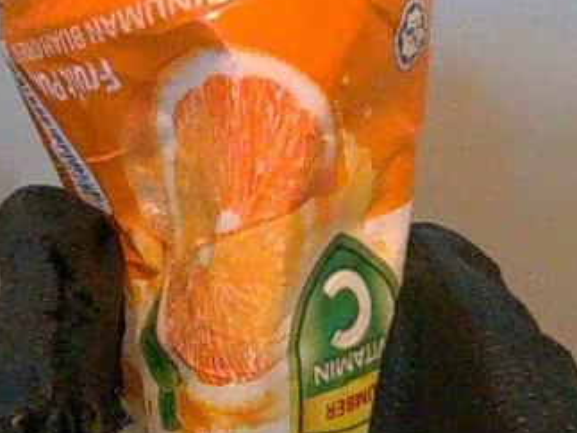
Depth to the point at (211,292), please. (in cm) Return JSON.
=> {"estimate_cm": 6.7}
Depth to the point at (492,419), please. (in cm) Return JSON.
=> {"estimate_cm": 6.6}
Depth to the bottle at (231,242), please. (in cm) Return JSON.
=> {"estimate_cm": 6.6}
Depth to the point at (565,367), please. (in cm) Return JSON.
=> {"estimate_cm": 7.1}
Depth to the point at (250,58), please. (in cm) Return JSON.
=> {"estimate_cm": 6.3}
Depth to the point at (41,76), please. (in cm) Return JSON.
=> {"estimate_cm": 7.0}
depth from camera for the point at (359,229)
(in cm) Return JSON.
=> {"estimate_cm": 7.1}
how far away is the point at (252,326) from the camera in this shot
(in cm) Return JSON.
=> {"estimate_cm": 6.7}
